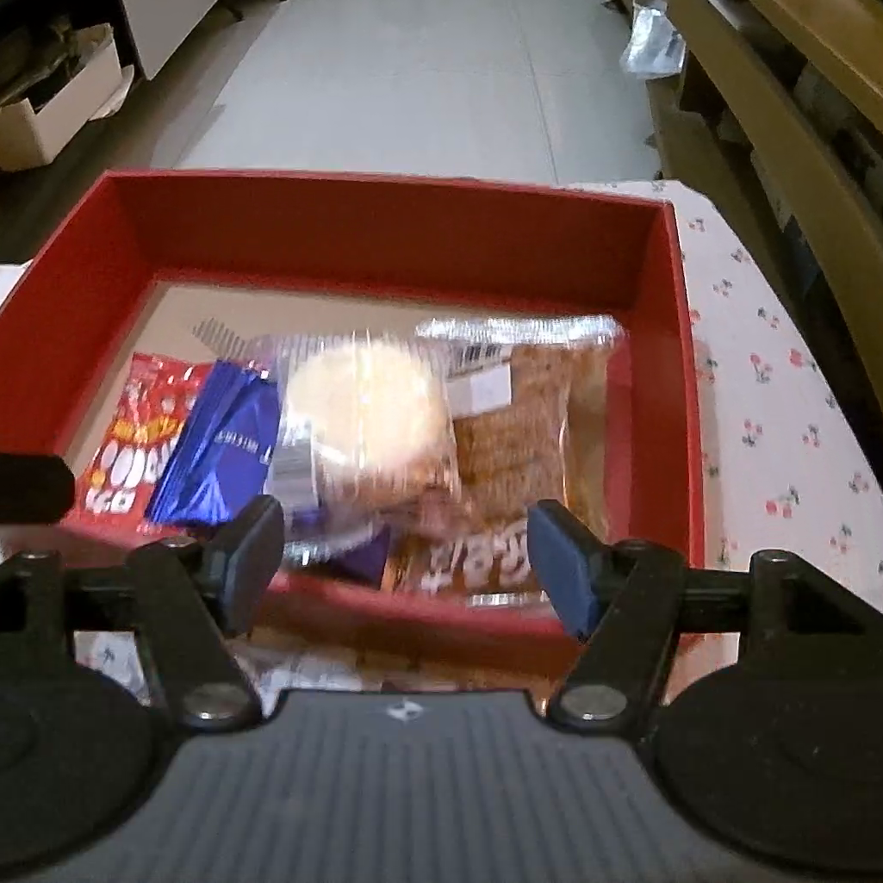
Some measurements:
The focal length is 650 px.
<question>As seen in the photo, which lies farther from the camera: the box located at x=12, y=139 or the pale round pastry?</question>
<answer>The box.</answer>
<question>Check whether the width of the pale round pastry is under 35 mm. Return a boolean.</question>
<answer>False</answer>
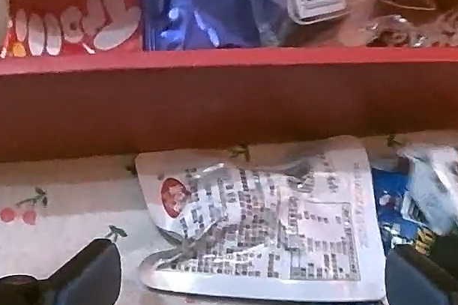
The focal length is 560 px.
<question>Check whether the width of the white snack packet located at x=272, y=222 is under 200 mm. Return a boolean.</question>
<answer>True</answer>
